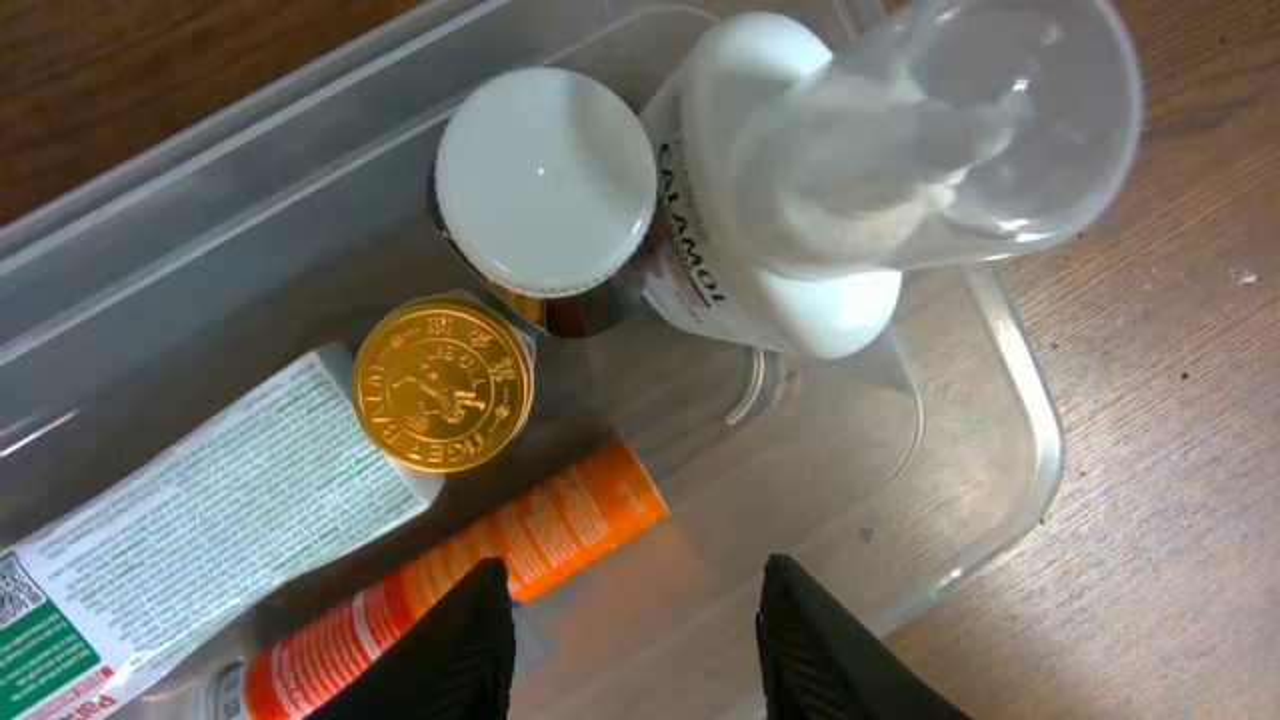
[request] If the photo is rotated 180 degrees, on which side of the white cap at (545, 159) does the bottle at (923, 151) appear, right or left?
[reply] Left.
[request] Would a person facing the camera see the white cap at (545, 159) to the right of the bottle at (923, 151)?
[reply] Yes.
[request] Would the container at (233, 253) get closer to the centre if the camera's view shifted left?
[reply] Yes.
